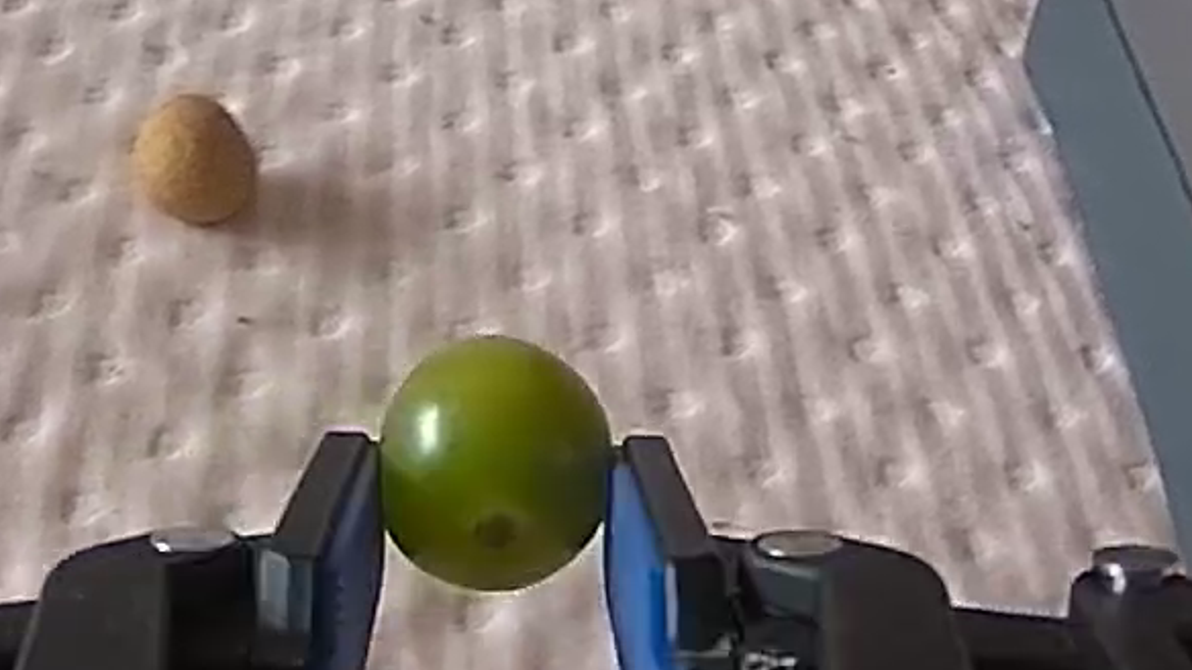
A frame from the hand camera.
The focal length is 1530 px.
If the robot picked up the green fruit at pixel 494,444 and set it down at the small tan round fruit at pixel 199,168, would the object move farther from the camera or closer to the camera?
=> farther
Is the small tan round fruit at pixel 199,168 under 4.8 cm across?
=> yep
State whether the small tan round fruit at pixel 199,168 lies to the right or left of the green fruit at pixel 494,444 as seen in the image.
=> left
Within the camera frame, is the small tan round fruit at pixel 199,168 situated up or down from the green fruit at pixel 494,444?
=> up
